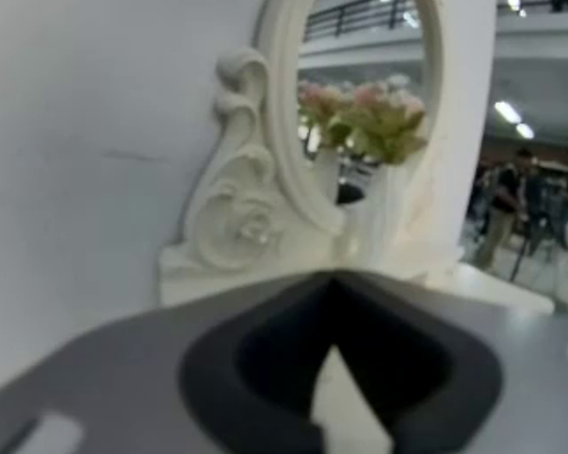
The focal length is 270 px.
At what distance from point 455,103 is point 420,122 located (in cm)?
46.5

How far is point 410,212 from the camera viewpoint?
2.129 ft

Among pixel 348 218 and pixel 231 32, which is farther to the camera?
pixel 348 218

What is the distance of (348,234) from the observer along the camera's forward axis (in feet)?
1.70

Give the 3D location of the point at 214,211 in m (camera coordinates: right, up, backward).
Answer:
(-0.095, 0.019, -0.368)

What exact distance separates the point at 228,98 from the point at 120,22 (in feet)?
0.54

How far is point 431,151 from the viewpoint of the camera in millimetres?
599

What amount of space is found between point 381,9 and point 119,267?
64.6 centimetres

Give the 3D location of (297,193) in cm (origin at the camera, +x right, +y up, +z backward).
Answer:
(2.0, 5.1, -41.8)

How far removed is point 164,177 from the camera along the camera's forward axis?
1.146 feet

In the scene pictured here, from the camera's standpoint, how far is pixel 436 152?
2.031ft

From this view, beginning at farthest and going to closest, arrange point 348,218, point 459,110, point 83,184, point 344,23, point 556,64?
1. point 556,64
2. point 459,110
3. point 348,218
4. point 344,23
5. point 83,184

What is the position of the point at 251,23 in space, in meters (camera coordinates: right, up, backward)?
(-0.057, 0.281, -0.305)

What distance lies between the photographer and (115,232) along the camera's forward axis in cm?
34.5

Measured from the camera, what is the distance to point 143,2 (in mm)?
233

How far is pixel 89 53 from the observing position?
0.24 metres

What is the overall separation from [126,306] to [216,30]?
414 mm

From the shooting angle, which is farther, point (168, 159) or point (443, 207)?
point (443, 207)

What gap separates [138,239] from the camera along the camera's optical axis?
14.36 inches

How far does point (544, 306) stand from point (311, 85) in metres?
0.83

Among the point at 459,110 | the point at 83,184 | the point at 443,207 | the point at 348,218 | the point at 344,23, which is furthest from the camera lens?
the point at 443,207

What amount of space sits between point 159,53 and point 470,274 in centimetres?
92.9

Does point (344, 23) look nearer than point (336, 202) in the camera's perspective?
Yes
